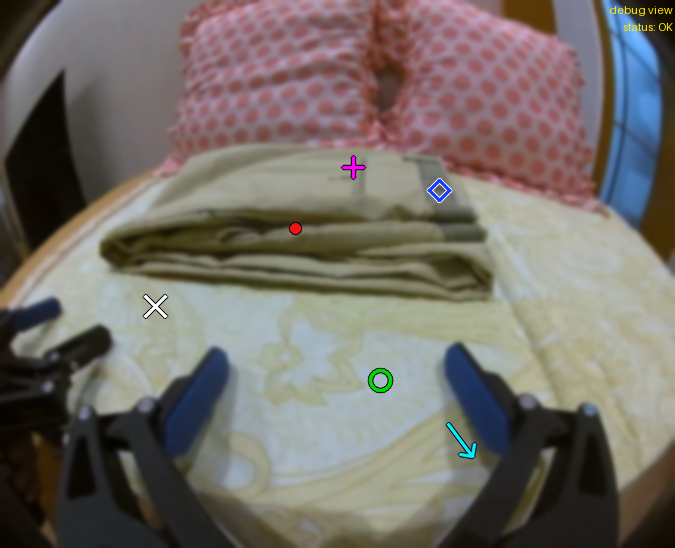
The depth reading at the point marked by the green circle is 0.107m.
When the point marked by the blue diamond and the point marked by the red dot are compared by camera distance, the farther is the point marked by the blue diamond.
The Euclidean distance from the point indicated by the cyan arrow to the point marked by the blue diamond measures 0.228m.
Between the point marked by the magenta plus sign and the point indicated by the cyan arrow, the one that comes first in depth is the point indicated by the cyan arrow.
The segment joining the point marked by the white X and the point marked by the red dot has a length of 0.110m.
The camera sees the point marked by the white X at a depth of 0.143m.
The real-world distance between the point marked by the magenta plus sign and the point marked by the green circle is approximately 0.239m.
